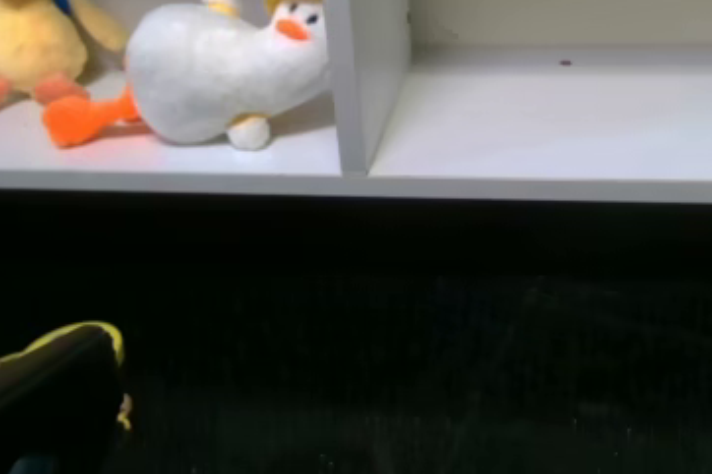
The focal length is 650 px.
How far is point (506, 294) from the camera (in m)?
0.372
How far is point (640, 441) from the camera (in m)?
0.283
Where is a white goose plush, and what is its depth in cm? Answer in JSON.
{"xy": [221, 73], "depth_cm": 33.2}
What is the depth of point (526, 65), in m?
0.452
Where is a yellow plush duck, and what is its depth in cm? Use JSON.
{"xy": [28, 50], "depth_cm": 41.6}
